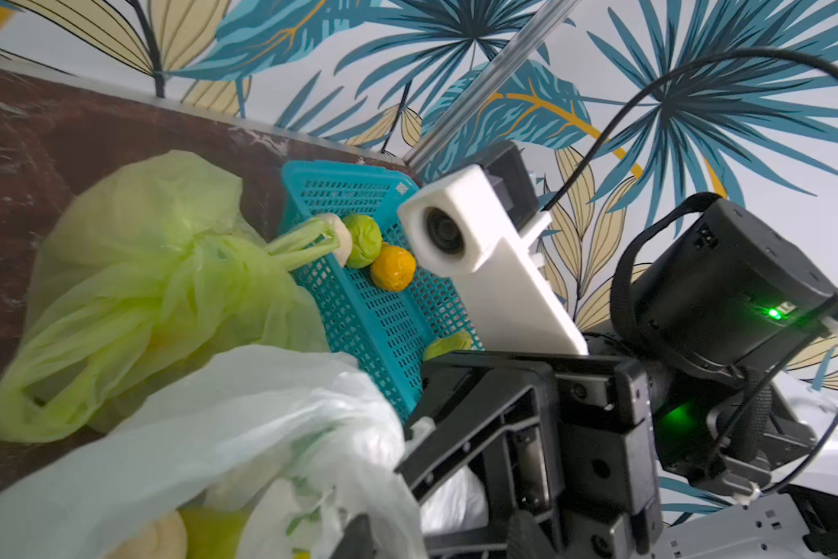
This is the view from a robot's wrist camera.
Should the gripper move to the right or to the left in order to line up with the yellow-green bag at (150, 270)?
Answer:
Left
If we drive the gripper forward 10 cm, do the fingertips go past the point where they'd be even with the knot at (210, 239)? True or false?
Answer:
False
What is the camera-frame offset (left/right, up/down, forward/back) of the knot at (210, 239) relative to the yellow-green bag at (150, 270)?
Answer:
Right by 2.7 cm, up by 2.2 cm, forward by 2.0 cm
